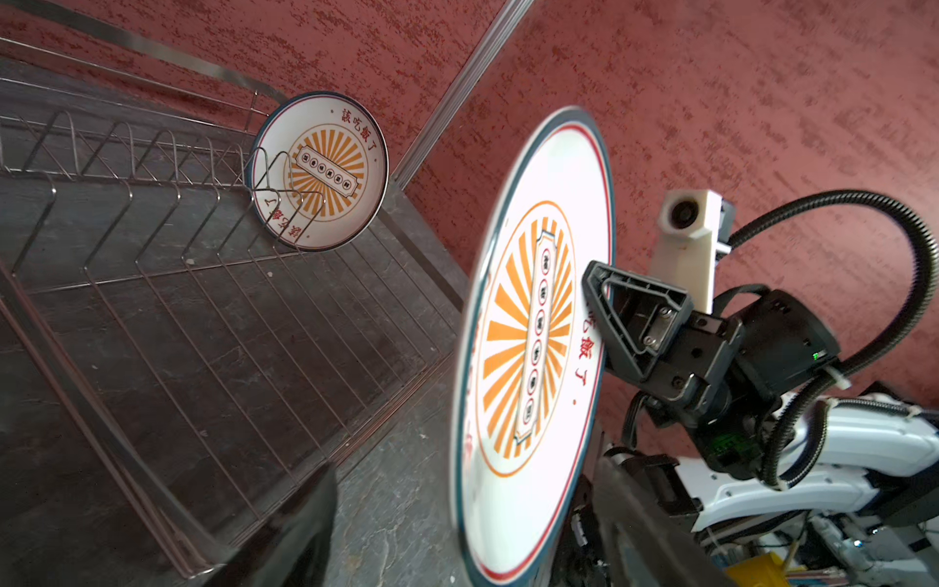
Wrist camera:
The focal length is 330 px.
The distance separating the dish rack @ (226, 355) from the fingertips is 0.286 m.
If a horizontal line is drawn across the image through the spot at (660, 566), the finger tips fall above it.
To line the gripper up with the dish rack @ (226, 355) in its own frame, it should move 0.207 m to the left and 0.089 m down.
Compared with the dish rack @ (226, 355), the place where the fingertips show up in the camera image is lower.
